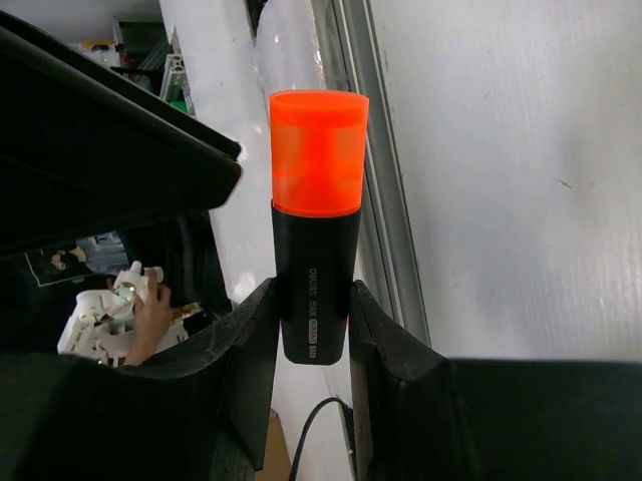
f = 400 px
camera to point <278, 110> distance pls -> about 10.1 centimetres
Check whether point <16, 88> lies at a greater depth than point <534, 84>. Yes or no? -> no
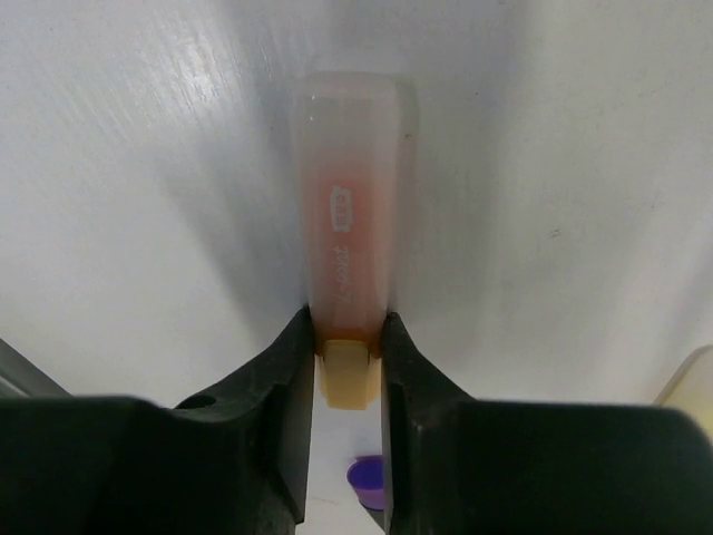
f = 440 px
camera to point <93, 42> distance pls -> about 8.9 centimetres
